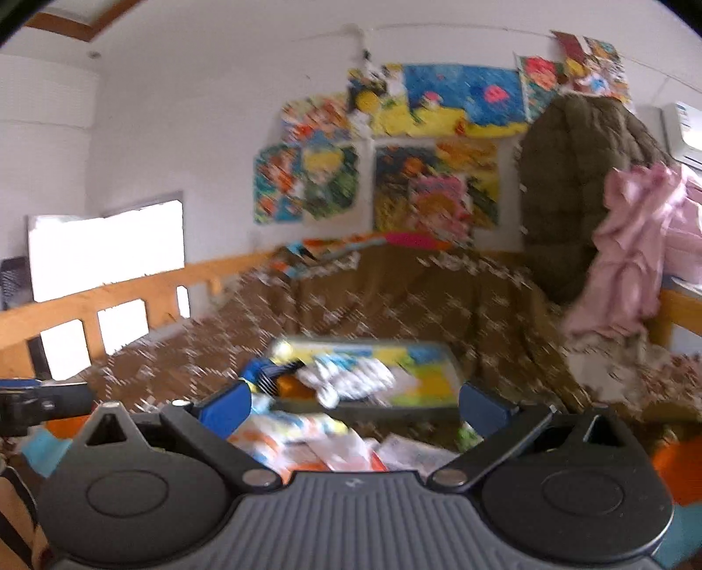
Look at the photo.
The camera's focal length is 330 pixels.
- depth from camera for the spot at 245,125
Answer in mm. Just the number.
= 1394
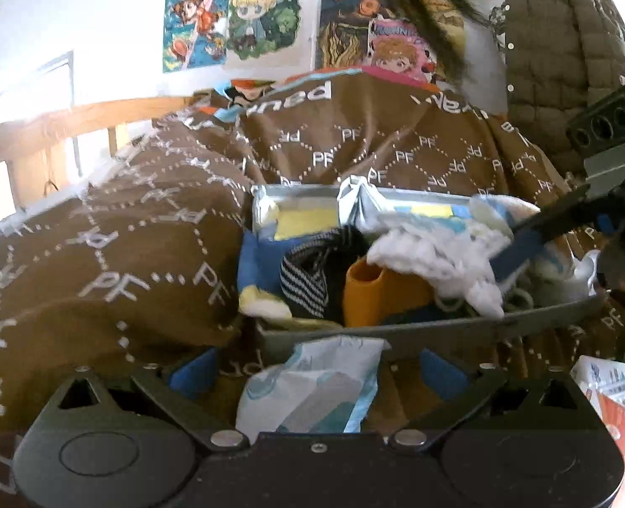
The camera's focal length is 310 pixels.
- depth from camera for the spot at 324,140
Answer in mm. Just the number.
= 494
